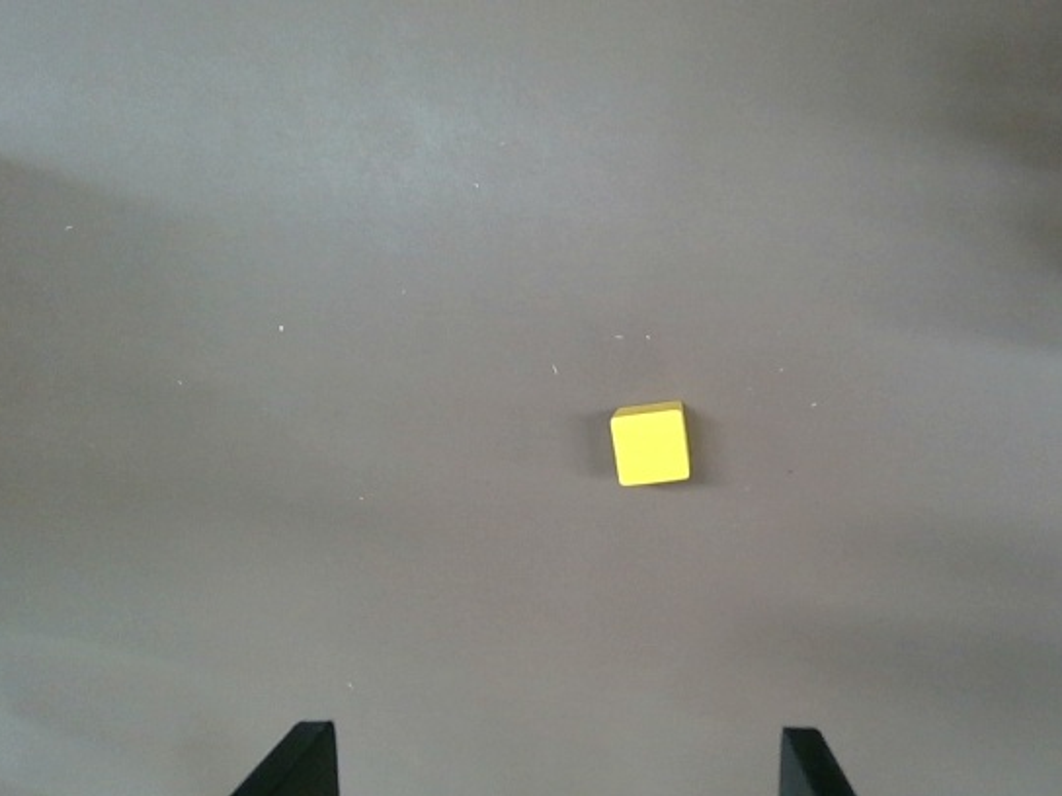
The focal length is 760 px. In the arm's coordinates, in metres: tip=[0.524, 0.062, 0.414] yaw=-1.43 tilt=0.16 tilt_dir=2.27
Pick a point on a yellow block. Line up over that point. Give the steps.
Yellow block: at (647, 434)
Spot straight below the gripper: (667, 451)
Gap right in the image ≈ -0.014 m
Gap up in the image ≈ 0.012 m
Image right, in the arm's axes = (cos(yaw), sin(yaw)) = (cos(-1.43), sin(-1.43)) = (0.140, -0.990)
Image up, in the arm's axes = (-sin(yaw), cos(yaw)) = (0.990, 0.140)
Move = gap right × image right + gap up × image up = -0.014 × (0.140, -0.990) + 0.012 × (0.990, 0.140) = (0.010, 0.016) m
New position = tip + move = (0.524, 0.062) + (0.010, 0.016) = (0.534, 0.078) m
Distance to move = √(0.010² + 0.016²) = 0.019 m
Already lined up (within 0.02 m)? 0.019 < 0.02, so yes
